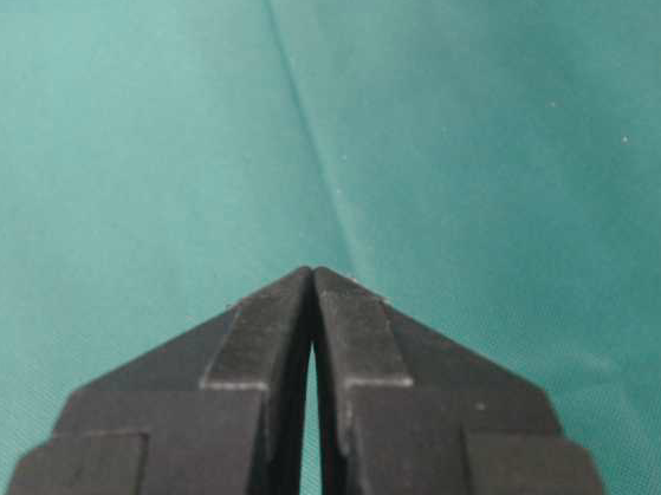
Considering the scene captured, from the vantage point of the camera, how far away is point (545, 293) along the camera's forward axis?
28.8 centimetres

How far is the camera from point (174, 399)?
8.6cm

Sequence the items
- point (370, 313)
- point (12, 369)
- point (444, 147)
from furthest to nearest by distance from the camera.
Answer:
point (444, 147) > point (12, 369) > point (370, 313)

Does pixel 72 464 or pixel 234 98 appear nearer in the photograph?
pixel 72 464

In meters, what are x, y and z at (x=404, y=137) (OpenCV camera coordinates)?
(0.031, -0.046, 0.322)

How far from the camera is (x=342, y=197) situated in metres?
0.303

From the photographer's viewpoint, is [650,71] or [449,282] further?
[650,71]

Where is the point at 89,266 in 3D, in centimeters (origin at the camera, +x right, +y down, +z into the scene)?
(-8.8, 0.7, 27.9)

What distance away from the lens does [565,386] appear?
27.0 centimetres

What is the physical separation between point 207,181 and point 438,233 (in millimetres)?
93

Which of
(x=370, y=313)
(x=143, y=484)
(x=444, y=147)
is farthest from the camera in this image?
(x=444, y=147)

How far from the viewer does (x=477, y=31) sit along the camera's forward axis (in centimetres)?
36.0

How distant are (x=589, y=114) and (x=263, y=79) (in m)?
0.142

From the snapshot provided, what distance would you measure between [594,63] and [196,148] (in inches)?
7.25

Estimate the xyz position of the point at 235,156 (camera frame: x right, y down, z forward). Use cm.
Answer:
(-3.8, -3.7, 31.1)

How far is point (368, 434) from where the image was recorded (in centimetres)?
8.3

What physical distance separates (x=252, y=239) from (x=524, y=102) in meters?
0.137

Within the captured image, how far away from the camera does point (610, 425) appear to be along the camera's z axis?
0.868ft

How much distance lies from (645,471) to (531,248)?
0.089 meters

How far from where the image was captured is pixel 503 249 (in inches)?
11.66

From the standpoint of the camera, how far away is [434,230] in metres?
0.298

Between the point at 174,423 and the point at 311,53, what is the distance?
0.283 metres

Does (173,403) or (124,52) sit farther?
(124,52)
